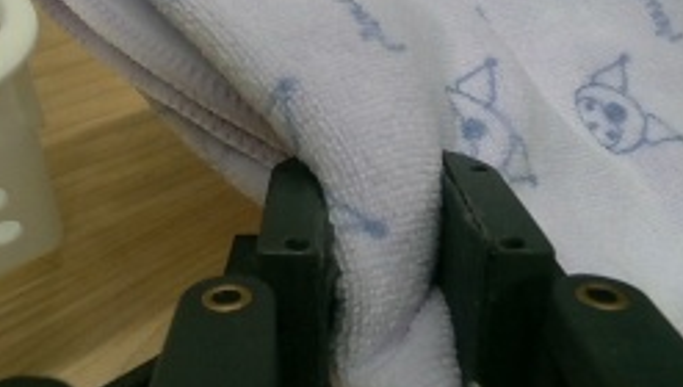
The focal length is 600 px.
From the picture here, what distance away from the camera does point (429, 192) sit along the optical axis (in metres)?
0.095

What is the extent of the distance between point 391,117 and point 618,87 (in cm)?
8.9

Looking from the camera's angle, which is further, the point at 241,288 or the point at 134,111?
the point at 134,111

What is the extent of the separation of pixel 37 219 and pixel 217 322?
109 millimetres

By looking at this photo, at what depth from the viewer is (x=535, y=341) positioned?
0.081m

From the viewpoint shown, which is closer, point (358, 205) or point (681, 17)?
point (358, 205)

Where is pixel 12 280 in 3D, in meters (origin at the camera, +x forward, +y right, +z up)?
(0.165, -0.093, -0.025)

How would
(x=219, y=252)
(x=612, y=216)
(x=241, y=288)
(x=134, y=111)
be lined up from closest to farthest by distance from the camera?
(x=241, y=288) → (x=612, y=216) → (x=219, y=252) → (x=134, y=111)

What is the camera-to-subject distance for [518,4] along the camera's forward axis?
16.0 centimetres

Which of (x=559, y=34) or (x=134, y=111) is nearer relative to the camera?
(x=559, y=34)

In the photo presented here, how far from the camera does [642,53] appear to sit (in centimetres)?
16.3

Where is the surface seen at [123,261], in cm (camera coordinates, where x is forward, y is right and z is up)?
(17.5, -6.5, -2.0)

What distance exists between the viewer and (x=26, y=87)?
11.8 centimetres

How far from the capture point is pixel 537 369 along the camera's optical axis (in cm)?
8.1

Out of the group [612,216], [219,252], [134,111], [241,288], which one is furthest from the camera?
[134,111]

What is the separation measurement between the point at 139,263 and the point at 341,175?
10.6 centimetres

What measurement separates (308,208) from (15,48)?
67 millimetres

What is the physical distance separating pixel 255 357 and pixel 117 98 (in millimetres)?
172

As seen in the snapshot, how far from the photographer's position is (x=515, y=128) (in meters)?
0.122

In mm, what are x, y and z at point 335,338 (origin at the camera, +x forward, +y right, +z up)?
(91, -1, -22)

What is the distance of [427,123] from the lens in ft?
0.317

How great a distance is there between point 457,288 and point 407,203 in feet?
0.048

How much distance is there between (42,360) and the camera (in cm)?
15.5
